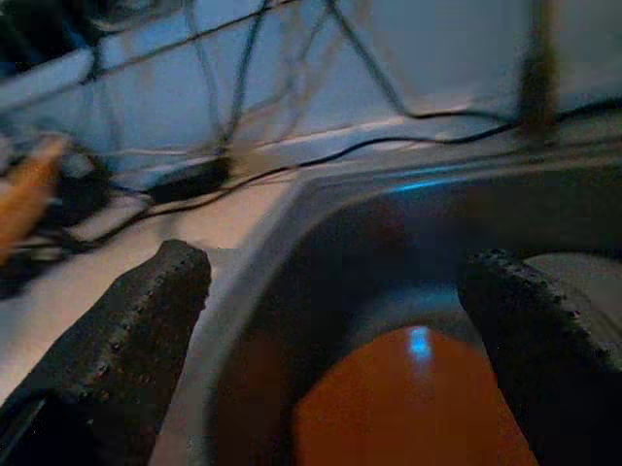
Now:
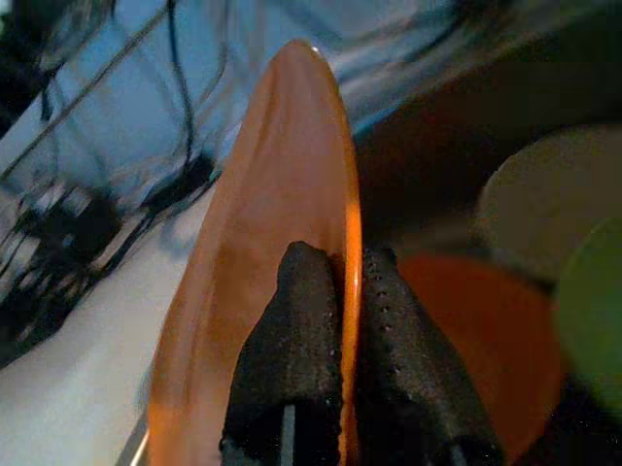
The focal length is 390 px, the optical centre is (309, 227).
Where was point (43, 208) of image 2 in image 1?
[38, 160]
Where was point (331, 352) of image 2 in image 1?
on the gripper
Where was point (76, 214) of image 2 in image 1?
[75, 175]
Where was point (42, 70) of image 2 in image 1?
[92, 30]
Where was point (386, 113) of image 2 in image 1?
[424, 185]
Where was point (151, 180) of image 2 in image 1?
[160, 167]
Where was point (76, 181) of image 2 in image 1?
[78, 143]
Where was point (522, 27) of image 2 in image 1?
[567, 152]
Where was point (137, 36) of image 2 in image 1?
[204, 33]
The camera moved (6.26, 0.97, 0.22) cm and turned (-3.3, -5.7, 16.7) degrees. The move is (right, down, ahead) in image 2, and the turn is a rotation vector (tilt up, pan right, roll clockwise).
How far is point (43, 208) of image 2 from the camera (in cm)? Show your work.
Same point in image 1: (38, 160)
Lens distortion: small
Corrected for the turn = (38, 160) rotated by (3.3, 5.7, -16.7) degrees = (80, 213)
Disparity in x = 80 − 43 = 37 px
Pixels from centre = 80 − 309 = -229 px
Depth = (focal length × move right − pixels from centre × move ahead) / disparity = (390 × 6.26 − (-229) × 0.22) / 37 = (2441.4 − (-50.38)) / 37 = 2491.78 / 37 = 67.3 cm
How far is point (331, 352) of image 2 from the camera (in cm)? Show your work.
Same point in image 1: it moves with the camera, so can't triangulate
Depth by eye ≈ 6.1 cm
